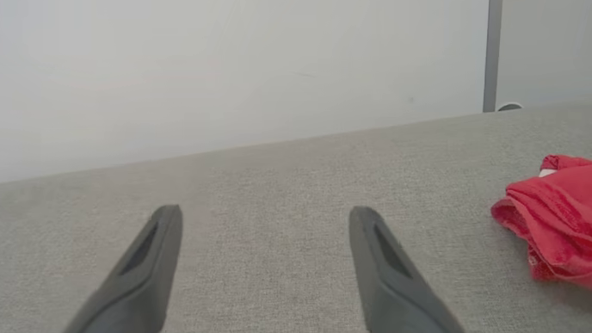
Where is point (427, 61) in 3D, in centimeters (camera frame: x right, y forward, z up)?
(18.5, 60.9, 14.9)

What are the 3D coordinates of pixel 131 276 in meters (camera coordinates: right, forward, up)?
(-0.033, 0.083, -0.022)

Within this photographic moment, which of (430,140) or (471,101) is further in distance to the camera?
(471,101)

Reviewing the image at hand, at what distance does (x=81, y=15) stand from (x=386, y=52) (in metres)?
0.430

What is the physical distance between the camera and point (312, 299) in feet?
0.906

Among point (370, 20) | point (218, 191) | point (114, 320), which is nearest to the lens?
point (114, 320)

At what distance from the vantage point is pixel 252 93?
0.627 metres

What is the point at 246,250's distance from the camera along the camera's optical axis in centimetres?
31.9

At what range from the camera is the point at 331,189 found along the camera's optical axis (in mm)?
371

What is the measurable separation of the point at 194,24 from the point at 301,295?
42.8 cm

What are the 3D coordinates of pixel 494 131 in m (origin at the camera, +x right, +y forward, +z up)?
(0.193, 0.429, 0.035)

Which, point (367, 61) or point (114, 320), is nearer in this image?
point (114, 320)

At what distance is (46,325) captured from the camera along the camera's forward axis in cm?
29.0

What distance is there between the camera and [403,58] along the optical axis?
1.987ft

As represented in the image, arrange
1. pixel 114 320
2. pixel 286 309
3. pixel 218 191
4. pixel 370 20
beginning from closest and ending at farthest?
1. pixel 114 320
2. pixel 286 309
3. pixel 218 191
4. pixel 370 20

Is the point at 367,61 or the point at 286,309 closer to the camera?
the point at 286,309

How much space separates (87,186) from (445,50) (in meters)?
0.500

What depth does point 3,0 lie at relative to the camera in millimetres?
532

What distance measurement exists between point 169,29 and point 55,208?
0.286m

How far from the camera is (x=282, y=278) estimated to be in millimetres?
292

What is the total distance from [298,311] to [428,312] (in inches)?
7.98

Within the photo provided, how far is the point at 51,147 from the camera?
2.148 ft

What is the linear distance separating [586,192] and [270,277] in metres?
0.207
